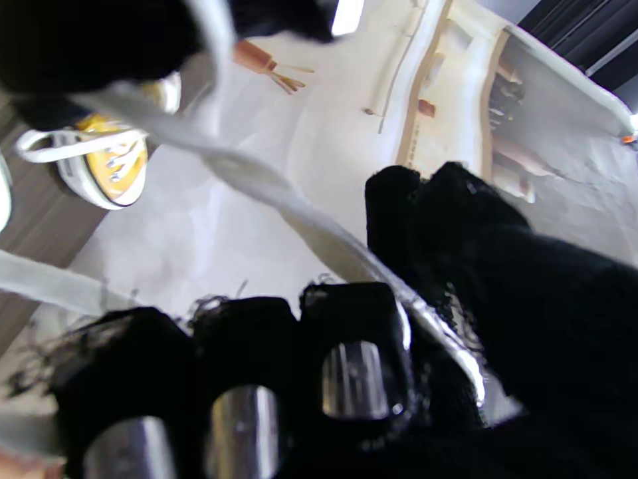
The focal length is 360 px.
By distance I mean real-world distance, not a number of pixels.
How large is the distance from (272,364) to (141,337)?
0.093 feet

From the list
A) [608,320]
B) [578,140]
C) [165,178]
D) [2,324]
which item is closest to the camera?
[608,320]

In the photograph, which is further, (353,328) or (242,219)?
(242,219)

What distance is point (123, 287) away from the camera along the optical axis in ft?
1.36

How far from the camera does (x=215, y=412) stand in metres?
0.07

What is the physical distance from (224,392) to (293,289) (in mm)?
441

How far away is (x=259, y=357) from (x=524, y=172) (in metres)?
0.89

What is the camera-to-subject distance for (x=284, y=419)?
0.07 meters

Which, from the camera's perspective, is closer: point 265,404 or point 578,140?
point 265,404

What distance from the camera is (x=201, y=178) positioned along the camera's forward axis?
0.50 metres

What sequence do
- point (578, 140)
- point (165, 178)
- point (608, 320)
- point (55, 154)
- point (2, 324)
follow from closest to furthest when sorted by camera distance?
1. point (608, 320)
2. point (55, 154)
3. point (2, 324)
4. point (165, 178)
5. point (578, 140)

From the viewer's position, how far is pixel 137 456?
0.199 ft

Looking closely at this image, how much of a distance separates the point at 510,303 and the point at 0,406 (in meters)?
0.45

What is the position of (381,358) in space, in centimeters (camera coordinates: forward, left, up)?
(6.9, -1.2, -2.3)

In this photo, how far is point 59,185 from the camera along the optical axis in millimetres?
312

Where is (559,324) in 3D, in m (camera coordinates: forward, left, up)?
(0.058, -0.038, -0.014)

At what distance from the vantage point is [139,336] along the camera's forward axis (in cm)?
7.4

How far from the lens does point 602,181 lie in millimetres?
913

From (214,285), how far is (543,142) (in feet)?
2.76

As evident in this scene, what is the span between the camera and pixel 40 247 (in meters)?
0.33

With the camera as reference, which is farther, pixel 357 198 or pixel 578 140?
pixel 578 140

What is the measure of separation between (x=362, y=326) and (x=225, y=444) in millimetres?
33

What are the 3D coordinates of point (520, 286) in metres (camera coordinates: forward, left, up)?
(0.064, -0.035, -0.008)
